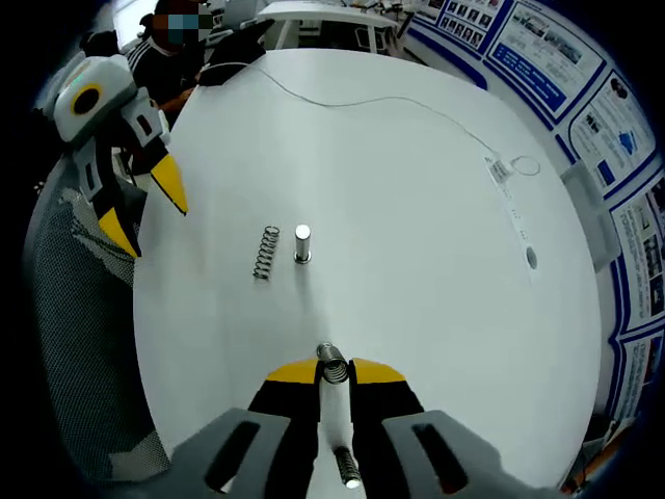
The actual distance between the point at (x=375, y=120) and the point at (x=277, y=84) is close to 8.3in.
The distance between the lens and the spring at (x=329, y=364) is 4.6in.
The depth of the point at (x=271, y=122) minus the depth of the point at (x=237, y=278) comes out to 3.0in.
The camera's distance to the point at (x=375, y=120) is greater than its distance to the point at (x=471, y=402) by 4.8in.
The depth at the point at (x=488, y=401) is 7.5in.
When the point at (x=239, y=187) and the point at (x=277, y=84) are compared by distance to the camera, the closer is the point at (x=239, y=187).
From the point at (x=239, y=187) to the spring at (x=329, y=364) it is 8.5in.
